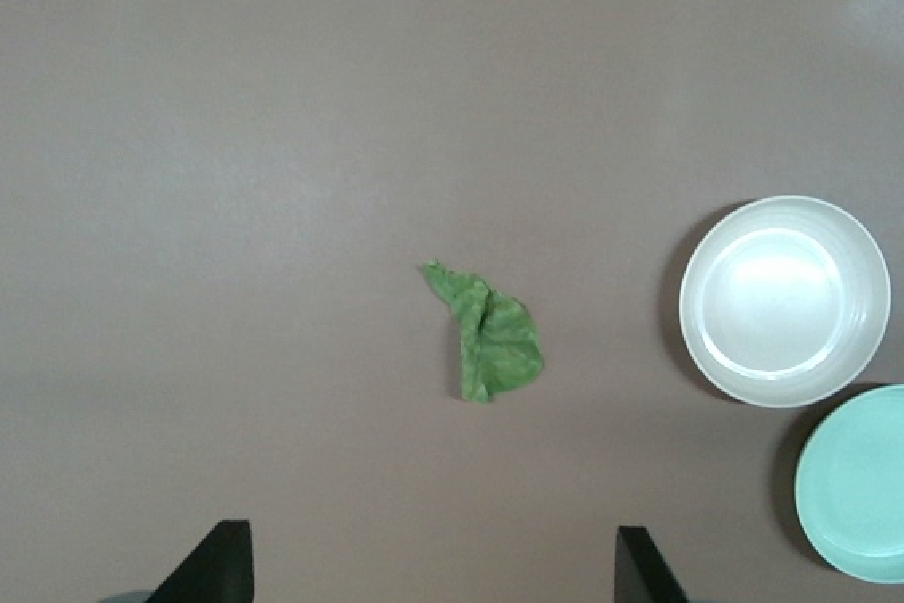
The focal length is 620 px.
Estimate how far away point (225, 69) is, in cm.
57.3
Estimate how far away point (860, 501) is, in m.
0.612
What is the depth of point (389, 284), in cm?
59.4
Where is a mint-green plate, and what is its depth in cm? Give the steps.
Pixel: (888, 468)
Edges: (887, 386), (887, 583)
Span in the image = 583 - 386 = 197 px
Physical span: about 19.8 cm
Distance = focal length * physical span / span in the image = 620 * 19.8 / 197 = 62.3 cm
